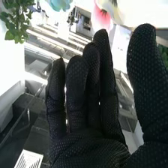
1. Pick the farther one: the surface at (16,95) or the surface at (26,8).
surface at (16,95)
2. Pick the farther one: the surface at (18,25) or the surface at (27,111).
surface at (27,111)
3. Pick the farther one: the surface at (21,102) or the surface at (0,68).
surface at (21,102)
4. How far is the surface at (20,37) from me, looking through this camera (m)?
2.51
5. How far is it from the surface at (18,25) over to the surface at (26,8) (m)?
0.37
